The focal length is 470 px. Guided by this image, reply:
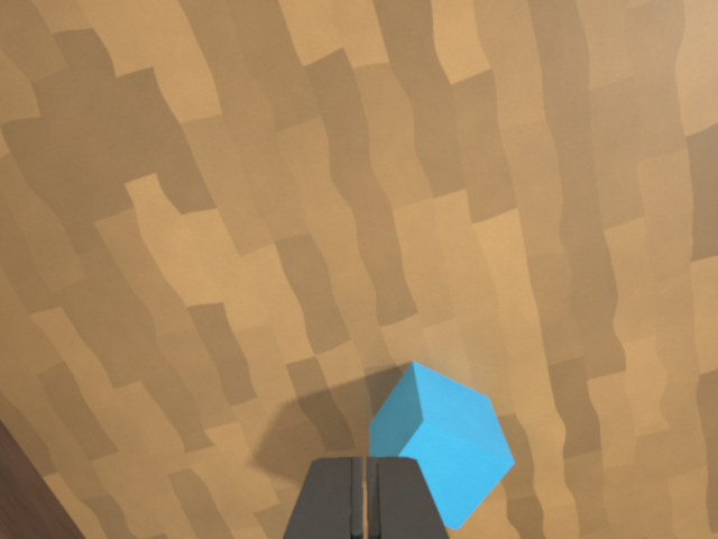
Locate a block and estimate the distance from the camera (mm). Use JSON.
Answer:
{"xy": [443, 439], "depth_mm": 199}

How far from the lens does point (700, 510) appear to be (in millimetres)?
274

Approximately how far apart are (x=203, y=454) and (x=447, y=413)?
0.143 m

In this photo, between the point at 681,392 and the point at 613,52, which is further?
the point at 681,392

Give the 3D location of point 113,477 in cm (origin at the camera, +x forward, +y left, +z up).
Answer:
(26.9, 14.2, -12.0)

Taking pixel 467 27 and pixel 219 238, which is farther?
pixel 219 238

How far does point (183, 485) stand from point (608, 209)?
271mm

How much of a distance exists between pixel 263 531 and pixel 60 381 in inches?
5.77

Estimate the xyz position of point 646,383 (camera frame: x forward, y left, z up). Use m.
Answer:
(0.243, -0.150, -0.059)

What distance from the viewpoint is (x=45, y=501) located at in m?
0.586

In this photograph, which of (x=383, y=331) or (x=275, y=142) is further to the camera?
(x=383, y=331)

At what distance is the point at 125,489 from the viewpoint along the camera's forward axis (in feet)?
0.893

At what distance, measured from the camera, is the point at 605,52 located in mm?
186

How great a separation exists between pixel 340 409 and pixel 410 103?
15.8 cm

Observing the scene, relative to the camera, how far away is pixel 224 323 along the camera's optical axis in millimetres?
232

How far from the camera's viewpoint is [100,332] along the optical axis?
23.5cm

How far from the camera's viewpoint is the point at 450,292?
0.738 feet

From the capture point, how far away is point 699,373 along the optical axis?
24.0cm
